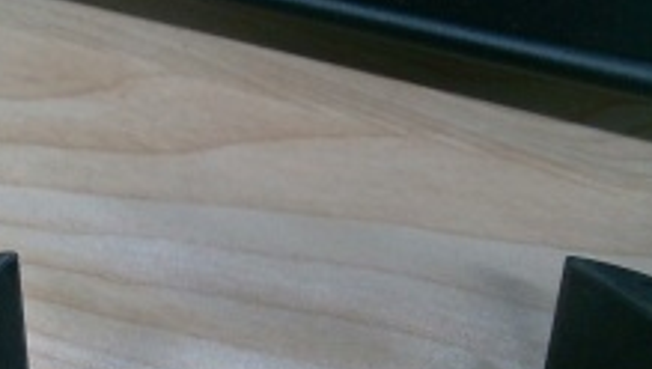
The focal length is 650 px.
> Need depth of the point at 346,87 from the camera. (in cm) Number only.
18.8
> Looking at this photo, what's the depth of the point at 317,266 (cm)? Number only.
15.9
> What distance is the dark rail at 495,40 from the camera at (cm)? Number only.
16.4
> the point at 570,49 further from lens than the point at 394,72
Reply YES or NO.
NO
> Would you say the point at 224,316 is behind the point at 349,49, depth-wise, from the camera's view? Reply YES or NO.
NO
> How far does the point at 570,218 lie from the point of view of this shot (cm)? Number only.
16.8
